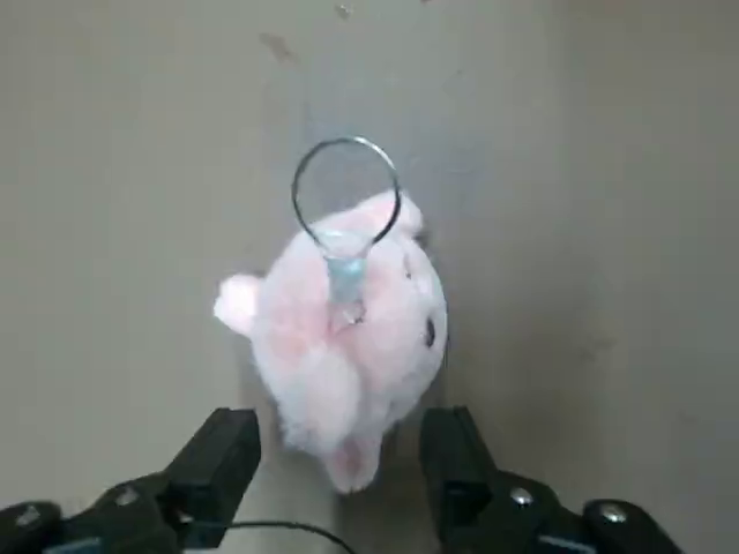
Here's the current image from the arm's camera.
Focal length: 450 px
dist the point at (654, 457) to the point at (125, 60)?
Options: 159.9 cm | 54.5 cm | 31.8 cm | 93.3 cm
31.8 cm

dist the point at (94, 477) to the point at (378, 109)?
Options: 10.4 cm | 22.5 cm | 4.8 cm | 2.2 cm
22.5 cm

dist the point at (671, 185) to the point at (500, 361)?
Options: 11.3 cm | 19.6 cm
11.3 cm

